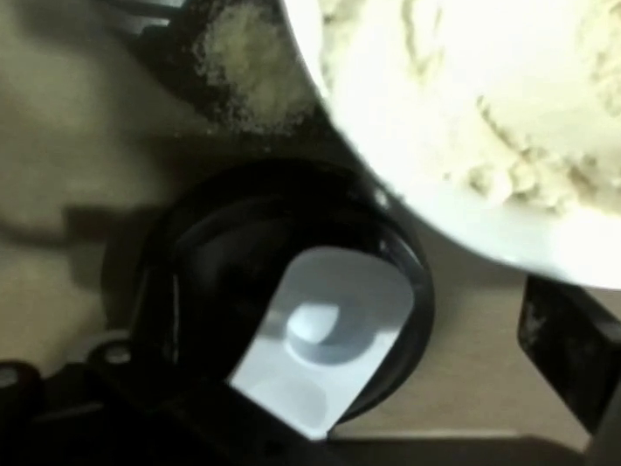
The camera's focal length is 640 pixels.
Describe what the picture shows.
A white bowl of pale powder sits at the upper right, near a round black dish with a flat white piece over it, and more powder lies on something dark at the top left, all on a tan surface.
Estimate how far the spot at 98,165 lies from the point @ 272,244 in the physical scene. Use cm.
about 6.1 cm
How far does the camera sit from the spot at 12,163? Use cm.
about 19.2 cm
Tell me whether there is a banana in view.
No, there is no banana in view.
What's the z-distance of the point @ 272,244 from the camera? Use cm.
about 18.9 cm
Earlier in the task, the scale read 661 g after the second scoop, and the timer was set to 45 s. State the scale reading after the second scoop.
The scale read 661 g after the second scoop.
